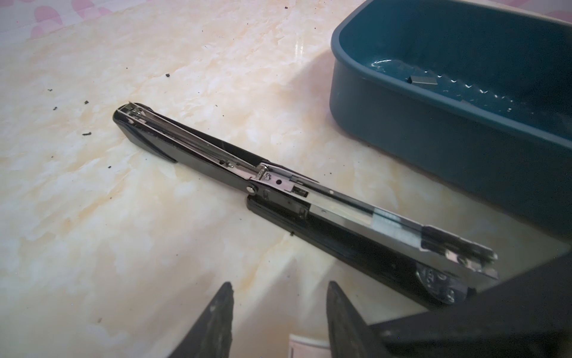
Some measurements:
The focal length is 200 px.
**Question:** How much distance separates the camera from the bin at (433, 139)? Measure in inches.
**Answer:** 5.5 inches.

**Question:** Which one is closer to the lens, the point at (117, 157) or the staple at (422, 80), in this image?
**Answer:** The point at (117, 157).

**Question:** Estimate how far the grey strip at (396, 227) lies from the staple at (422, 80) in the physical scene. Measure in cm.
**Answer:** 20.2 centimetres.

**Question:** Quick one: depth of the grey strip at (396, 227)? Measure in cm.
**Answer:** 11.3 centimetres.

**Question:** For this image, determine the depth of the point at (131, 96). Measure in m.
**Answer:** 0.227 metres.

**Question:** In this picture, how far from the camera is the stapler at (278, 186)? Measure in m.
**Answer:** 0.133 metres.

